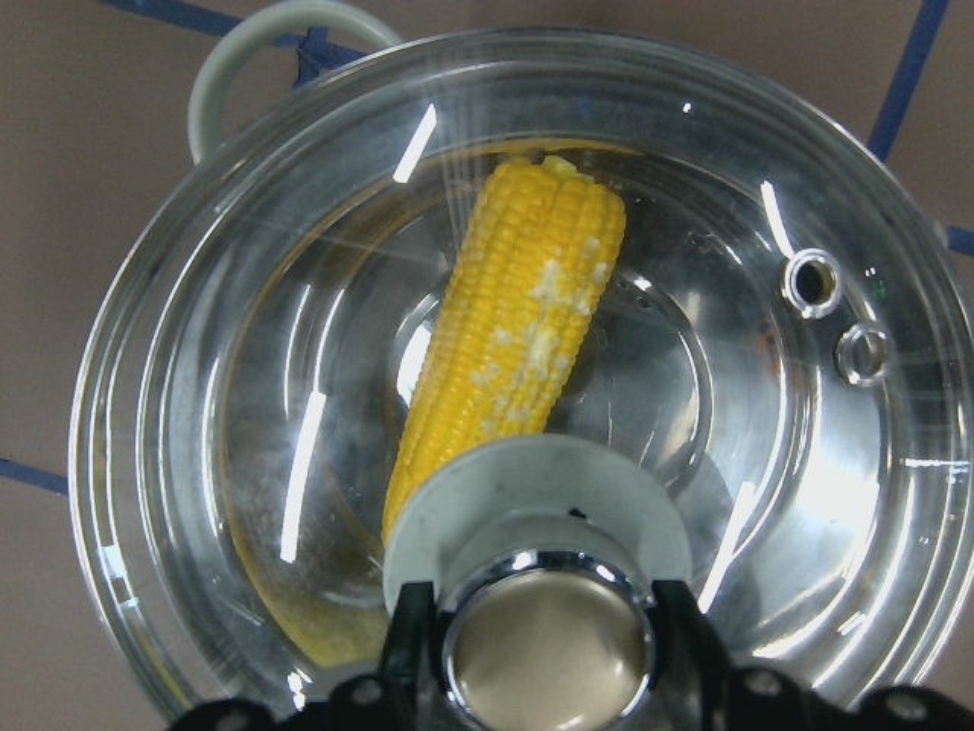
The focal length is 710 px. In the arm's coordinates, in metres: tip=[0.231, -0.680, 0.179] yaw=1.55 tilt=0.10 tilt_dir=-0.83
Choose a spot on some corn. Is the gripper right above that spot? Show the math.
Corn: at (539, 250)
Spot straight below the gripper: (542, 620)
Gap right in the image ≈ 0.000 m
Gap up in the image ≈ 0.081 m
Image right, in the arm's axes = (cos(yaw), sin(yaw)) = (cos(1.55), sin(1.55)) = (0.021, 1.000)
Image up, in the arm's axes = (-sin(yaw), cos(yaw)) = (-1.000, 0.021)
Move = gap right × image right + gap up × image up = 0.000 × (0.021, 1.000) + 0.081 × (-1.000, 0.021) = (-0.081, 0.002) m
New position = tip + move = (0.231, -0.680) + (-0.081, 0.002) = (0.150, -0.678) m
Length of the move = √((-0.081)² + 0.002²) = 0.081 m
Lined up (within 0.02 m)? 0.081 ≥ 0.02, so no
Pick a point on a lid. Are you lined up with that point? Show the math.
Lid: at (776, 357)
Spot straight below the gripper: (542, 620)
Gap right in the image ≈ 0.084 m
Gap up in the image ≈ 0.040 m
Image right, in the arm's axes = (cos(yaw), sin(yaw)) = (cos(1.55), sin(1.55)) = (0.021, 1.000)
Image up, in the arm's axes = (-sin(yaw), cos(yaw)) = (-1.000, 0.021)
Move = gap right × image right + gap up × image up = 0.084 × (0.021, 1.000) + 0.040 × (-1.000, 0.021) = (-0.038, 0.085) m
New position = tip + move = (0.231, -0.680) + (-0.038, 0.085) = (0.193, -0.595) m
Length of the move = √((-0.038)² + 0.085²) = 0.093 m
Lined up (within 0.02 m)? 0.093 ≥ 0.02, so no
